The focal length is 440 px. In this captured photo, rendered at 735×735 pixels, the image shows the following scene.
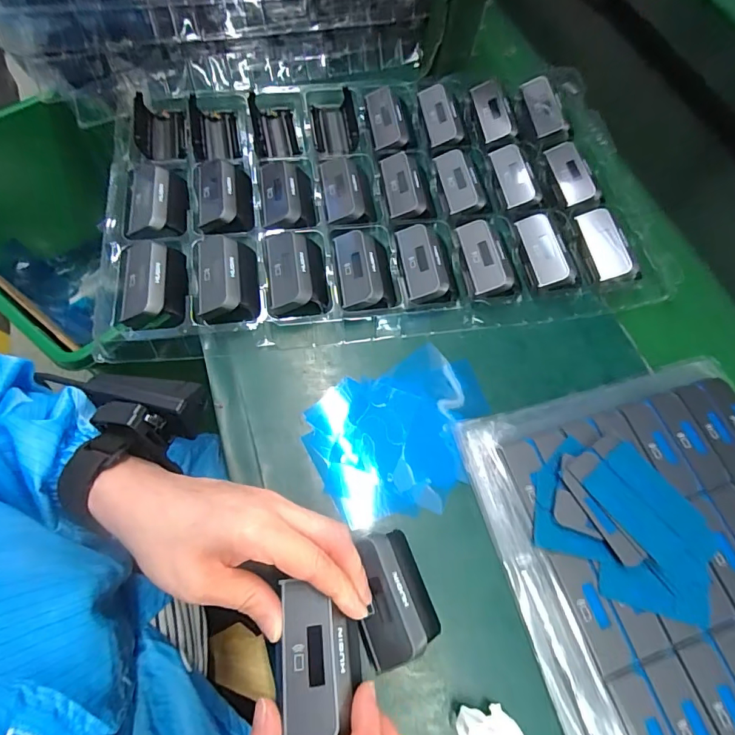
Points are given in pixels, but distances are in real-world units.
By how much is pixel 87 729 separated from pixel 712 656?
0.349 meters

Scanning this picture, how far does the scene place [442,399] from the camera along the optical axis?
353 mm

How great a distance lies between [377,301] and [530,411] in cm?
15.0

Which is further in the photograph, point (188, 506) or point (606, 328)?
point (606, 328)

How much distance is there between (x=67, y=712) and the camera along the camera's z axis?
0.182 metres

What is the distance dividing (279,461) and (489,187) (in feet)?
1.122

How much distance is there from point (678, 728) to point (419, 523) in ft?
0.610

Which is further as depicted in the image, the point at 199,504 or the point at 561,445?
the point at 561,445

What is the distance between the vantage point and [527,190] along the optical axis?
16.87 inches

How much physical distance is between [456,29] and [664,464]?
0.481 metres

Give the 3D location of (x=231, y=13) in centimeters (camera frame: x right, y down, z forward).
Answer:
(-14.0, -36.7, 45.9)

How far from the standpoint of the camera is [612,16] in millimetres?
665

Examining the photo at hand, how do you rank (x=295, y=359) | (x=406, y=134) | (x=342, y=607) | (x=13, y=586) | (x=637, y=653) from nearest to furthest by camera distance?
(x=13, y=586)
(x=342, y=607)
(x=637, y=653)
(x=295, y=359)
(x=406, y=134)

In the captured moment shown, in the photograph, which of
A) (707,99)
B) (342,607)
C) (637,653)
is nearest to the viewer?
(342,607)

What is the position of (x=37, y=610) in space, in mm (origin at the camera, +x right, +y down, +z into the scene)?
(-145, 107, 195)

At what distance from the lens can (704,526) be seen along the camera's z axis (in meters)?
0.309

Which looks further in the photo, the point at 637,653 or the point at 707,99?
the point at 707,99

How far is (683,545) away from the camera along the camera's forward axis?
30.0 cm

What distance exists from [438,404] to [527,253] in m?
0.176

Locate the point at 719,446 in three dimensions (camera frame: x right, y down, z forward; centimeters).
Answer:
(26.9, 6.0, 33.9)

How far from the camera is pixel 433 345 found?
37.7 cm

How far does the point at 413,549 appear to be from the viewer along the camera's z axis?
0.308 metres

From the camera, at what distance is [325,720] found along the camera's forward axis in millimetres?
215
